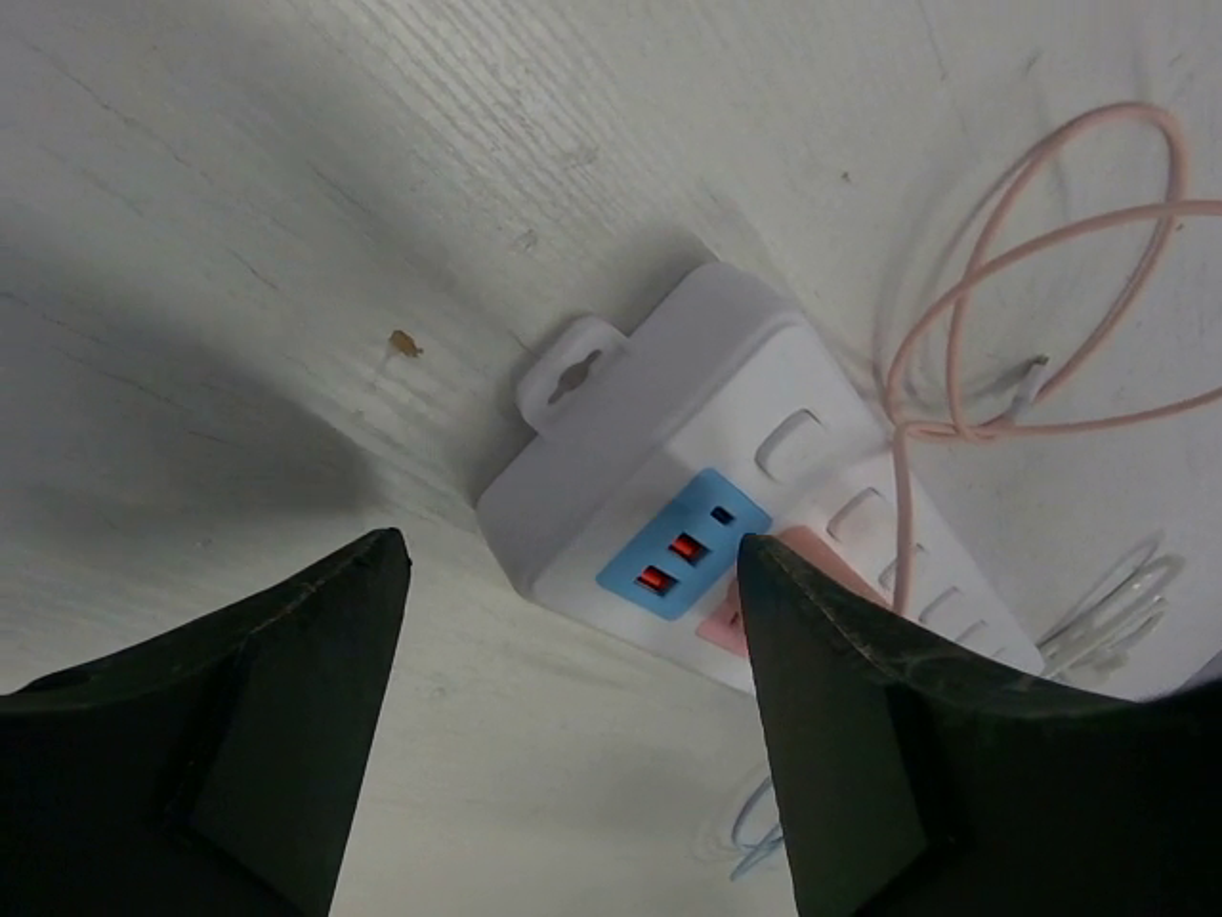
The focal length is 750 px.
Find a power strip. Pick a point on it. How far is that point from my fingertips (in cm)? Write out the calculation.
Where the fingertips would meet: pixel (569, 550), depth: about 14.9 cm
Power strip: pixel (697, 430), depth: about 14.3 cm
Forward = object depth - fingertip depth = 14.3 - 14.9 = -0.6 cm
Right of the fingertips: about 2.5 cm
Down from the fingertips: about -2.3 cm
Straight-line distance = sqrt(forward^2 + right^2 + down^2) = sqrt((-0.6)^2 + 2.5^2 + (-2.3)^2) = 3.4 cm
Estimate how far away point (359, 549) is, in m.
0.129
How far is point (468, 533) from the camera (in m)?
0.174
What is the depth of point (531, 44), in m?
0.119
